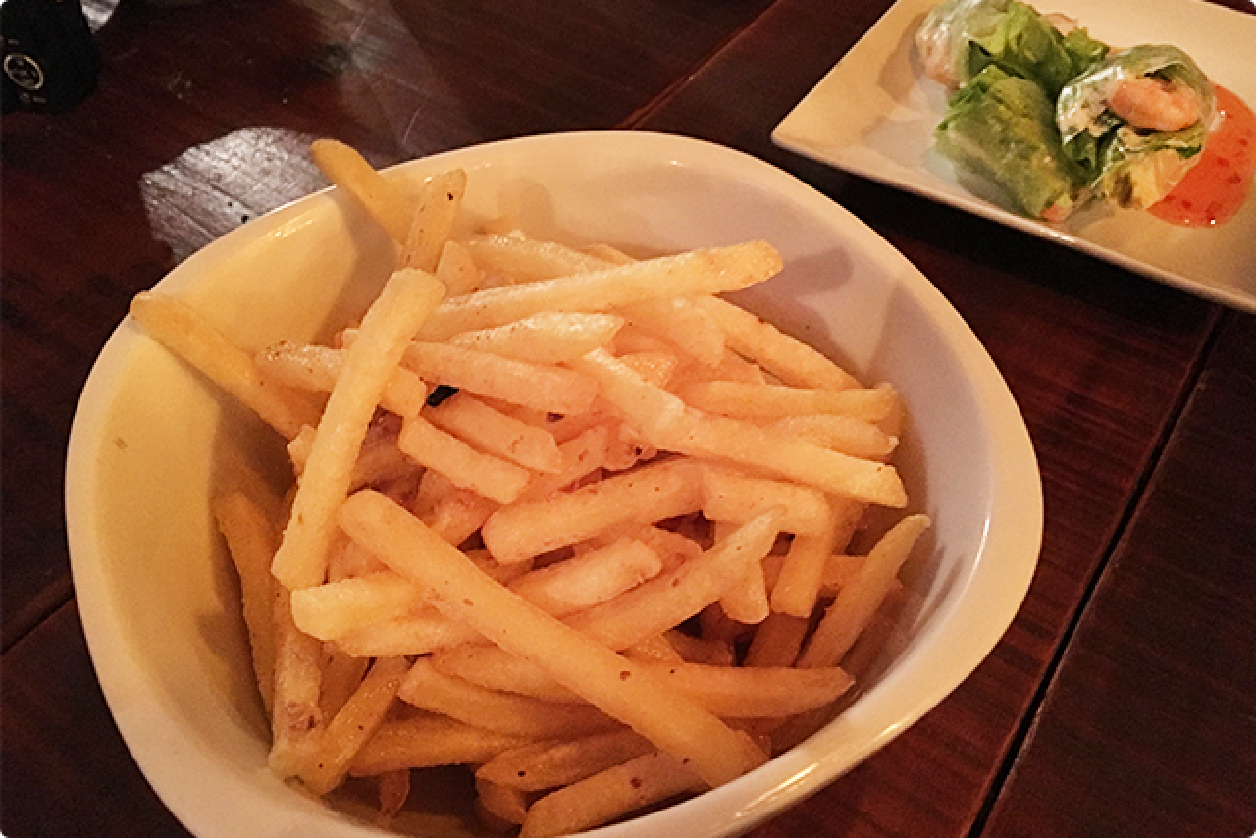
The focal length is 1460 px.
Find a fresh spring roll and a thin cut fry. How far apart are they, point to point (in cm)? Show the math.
Fresh spring roll: at (1137, 122), depth: about 41.8 cm
Thin cut fry: at (548, 640), depth: about 26.6 cm
Offset in the image plane: about 20.4 cm
Depth offset = 41.8 - 26.6 = 15.2 cm
Straight-line distance = sqrt(offset in the image plane^2 + depth offset^2) = sqrt(20.4^2 + 15.2^2) = 25.4 cm
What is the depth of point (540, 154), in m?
0.34
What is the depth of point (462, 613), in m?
0.27
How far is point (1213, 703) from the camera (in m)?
0.31
